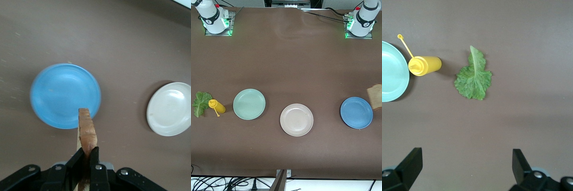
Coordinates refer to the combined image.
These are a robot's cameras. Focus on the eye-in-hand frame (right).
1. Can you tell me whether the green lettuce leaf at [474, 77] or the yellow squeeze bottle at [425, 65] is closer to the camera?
The yellow squeeze bottle
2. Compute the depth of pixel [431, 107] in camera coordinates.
About 54.4 cm
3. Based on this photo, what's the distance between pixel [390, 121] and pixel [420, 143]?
About 13.3 cm
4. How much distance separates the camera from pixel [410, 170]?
About 12.5 cm
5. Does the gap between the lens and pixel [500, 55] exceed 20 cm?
Yes
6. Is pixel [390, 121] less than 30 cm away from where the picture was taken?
No
